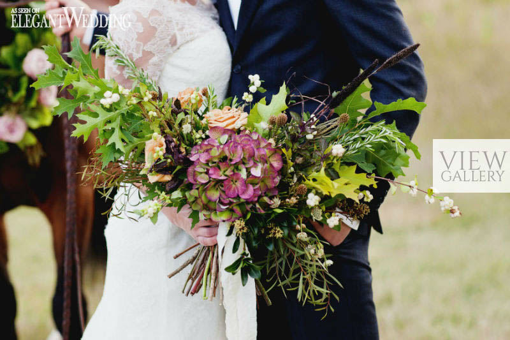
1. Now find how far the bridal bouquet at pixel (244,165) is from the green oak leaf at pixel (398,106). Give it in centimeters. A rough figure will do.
37 cm
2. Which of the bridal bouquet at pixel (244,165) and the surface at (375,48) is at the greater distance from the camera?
the surface at (375,48)
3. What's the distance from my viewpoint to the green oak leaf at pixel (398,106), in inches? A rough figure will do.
57 in
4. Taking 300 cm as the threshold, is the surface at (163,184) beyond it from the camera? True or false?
false
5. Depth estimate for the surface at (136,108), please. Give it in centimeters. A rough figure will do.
142 cm
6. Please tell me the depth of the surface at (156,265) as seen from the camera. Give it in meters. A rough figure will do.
1.69 m
